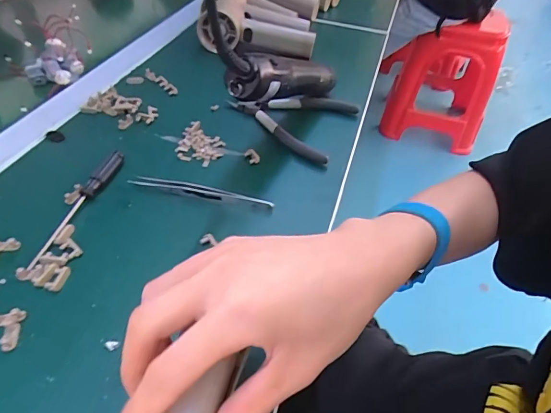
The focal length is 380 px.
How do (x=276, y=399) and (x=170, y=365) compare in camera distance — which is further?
(x=276, y=399)

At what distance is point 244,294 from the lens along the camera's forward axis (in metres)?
0.168

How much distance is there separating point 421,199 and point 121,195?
260mm

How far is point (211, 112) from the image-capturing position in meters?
0.440

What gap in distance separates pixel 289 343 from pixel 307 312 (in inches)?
0.64

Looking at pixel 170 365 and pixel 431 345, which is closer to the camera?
pixel 170 365

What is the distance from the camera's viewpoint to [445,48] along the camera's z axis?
55.67 inches

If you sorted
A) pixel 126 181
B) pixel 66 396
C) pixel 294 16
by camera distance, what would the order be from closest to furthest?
pixel 66 396
pixel 126 181
pixel 294 16

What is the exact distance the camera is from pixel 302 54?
540 millimetres

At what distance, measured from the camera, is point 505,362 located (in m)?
0.364

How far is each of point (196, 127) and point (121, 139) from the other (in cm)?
7.6

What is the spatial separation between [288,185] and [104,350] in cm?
20.9

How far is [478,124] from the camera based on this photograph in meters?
1.454

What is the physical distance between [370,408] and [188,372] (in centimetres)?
25.5

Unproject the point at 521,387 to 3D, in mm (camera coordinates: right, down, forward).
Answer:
(211, 156, 329)

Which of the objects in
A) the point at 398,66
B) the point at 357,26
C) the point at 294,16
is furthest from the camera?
the point at 398,66

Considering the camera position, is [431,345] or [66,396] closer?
[66,396]

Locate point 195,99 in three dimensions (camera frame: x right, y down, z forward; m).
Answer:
(-0.095, -0.127, 0.454)

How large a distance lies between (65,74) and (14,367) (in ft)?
1.116

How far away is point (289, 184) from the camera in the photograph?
1.225 feet

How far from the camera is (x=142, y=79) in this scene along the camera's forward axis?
1.530 ft

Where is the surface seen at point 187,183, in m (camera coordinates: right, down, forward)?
(-0.078, -0.020, 0.340)

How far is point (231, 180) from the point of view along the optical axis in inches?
13.91
